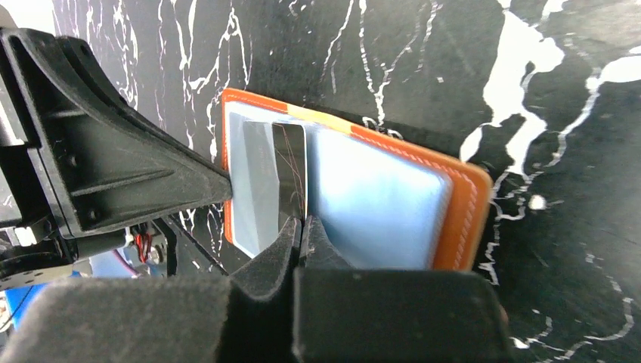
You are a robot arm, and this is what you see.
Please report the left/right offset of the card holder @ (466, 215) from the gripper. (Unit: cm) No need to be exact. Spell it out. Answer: Right: six centimetres.
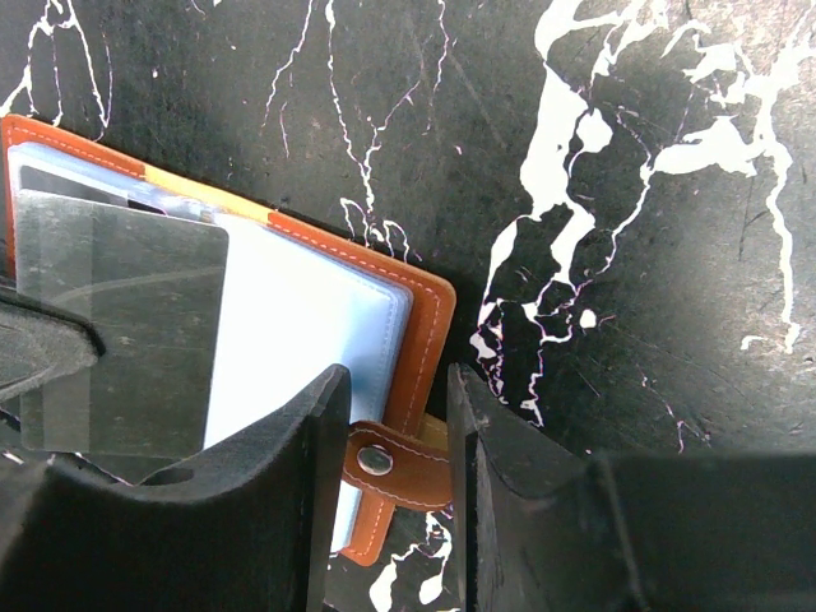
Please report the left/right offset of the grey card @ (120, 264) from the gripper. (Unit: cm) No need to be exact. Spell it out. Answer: Left: eight centimetres.
